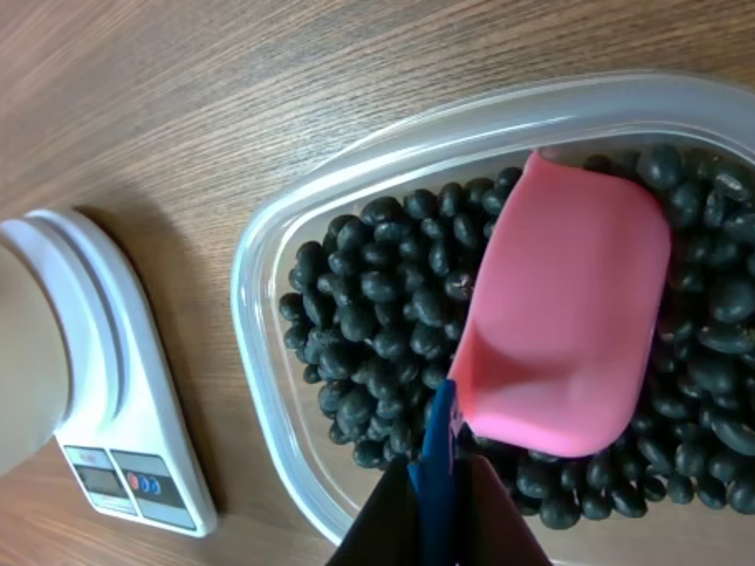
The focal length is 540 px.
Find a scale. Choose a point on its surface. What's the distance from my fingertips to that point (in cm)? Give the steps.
Where the fingertips would meet: at (442, 482), depth ≈ 9.5 cm
Scale: at (120, 434), depth ≈ 33.8 cm
Ahead = object depth − fingertip depth = 33.8 − 9.5 = 24.3 cm
Right of the fingertips ≈ -20.5 cm
Down from the fingertips ≈ 6.0 cm
Total distance = √(ahead² + right² + down²) = √(24.3² + (-20.5)² + 6.0²) = 32.4 cm
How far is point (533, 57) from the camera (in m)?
0.17
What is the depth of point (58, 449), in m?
0.46
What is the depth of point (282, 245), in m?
0.16
